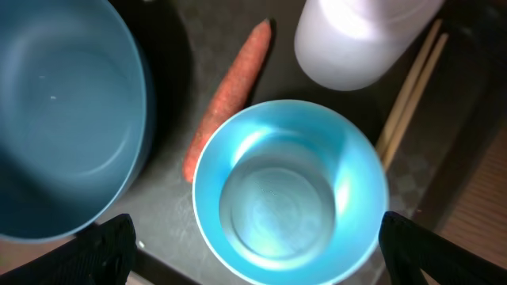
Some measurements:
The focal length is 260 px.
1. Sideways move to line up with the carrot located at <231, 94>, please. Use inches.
My estimate is 0.6 in to the left.
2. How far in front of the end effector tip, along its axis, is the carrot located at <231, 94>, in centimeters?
Around 11.5 cm forward.
